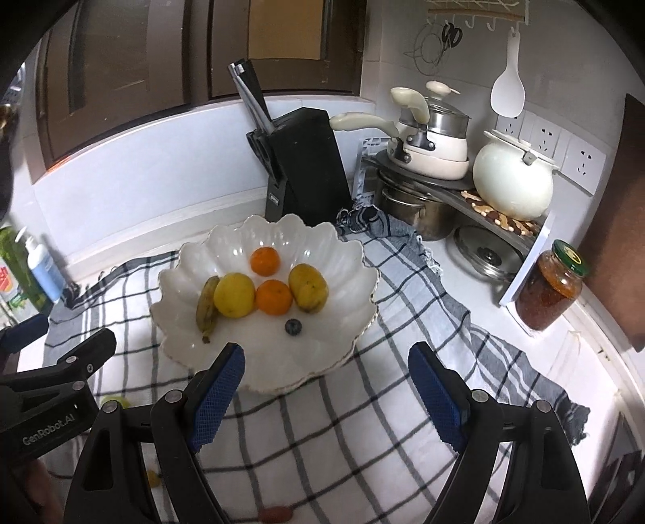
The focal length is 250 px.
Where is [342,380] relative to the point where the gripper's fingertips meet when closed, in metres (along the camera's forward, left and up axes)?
(0.141, -0.017, -0.083)

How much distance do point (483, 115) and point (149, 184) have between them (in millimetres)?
691

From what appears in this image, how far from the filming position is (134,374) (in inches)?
9.45

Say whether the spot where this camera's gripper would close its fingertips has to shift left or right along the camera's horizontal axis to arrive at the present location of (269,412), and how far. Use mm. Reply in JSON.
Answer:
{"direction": "left", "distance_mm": 63}

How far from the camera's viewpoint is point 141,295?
339 mm

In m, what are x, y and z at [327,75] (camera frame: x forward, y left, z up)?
(0.438, -0.003, 0.469)

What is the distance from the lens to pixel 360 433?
22.4 centimetres

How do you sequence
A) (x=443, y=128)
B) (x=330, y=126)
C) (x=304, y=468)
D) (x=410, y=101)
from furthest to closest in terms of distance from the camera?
(x=443, y=128) → (x=330, y=126) → (x=410, y=101) → (x=304, y=468)

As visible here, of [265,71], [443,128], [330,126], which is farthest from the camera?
[265,71]

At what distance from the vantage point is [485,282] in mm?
408

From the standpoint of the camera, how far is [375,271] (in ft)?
0.985

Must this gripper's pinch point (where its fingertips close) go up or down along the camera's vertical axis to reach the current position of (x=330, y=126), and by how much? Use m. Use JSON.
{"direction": "up", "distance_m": 0.259}

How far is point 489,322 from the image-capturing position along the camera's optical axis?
0.338 m

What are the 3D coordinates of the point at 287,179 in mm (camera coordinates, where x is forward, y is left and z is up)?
(383, 63, 160)

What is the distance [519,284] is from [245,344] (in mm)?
407

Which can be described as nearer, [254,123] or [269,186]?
[254,123]

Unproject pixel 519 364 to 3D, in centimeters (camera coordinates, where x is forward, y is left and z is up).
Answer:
(25.7, -27.4, -12.3)

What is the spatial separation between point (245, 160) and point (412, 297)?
399 mm

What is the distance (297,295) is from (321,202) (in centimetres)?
21.1

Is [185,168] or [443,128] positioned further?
[185,168]

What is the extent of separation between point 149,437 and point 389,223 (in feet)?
1.549

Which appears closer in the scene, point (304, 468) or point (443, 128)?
point (304, 468)

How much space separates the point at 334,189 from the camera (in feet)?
1.462

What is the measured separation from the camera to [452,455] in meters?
0.196

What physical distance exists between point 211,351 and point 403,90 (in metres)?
0.407

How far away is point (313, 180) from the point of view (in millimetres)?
408

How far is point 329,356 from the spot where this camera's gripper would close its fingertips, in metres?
0.130
